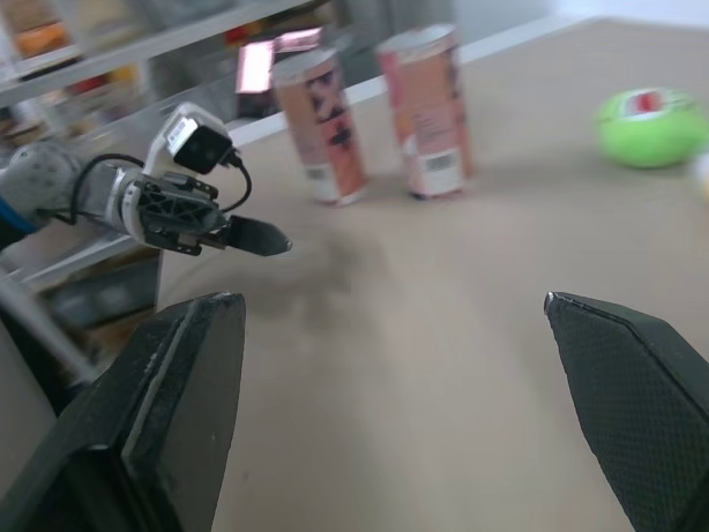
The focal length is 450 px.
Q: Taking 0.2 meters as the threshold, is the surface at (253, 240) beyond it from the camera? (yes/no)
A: Yes
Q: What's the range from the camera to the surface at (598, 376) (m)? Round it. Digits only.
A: 0.08
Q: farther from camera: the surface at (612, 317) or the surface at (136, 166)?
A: surface at (136, 166)
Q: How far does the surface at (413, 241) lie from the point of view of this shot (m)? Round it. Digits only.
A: 0.40
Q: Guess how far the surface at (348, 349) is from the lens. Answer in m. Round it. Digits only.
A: 0.32
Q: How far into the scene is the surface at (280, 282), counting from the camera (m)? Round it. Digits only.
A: 0.41
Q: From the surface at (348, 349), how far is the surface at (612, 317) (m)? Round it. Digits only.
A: 0.25
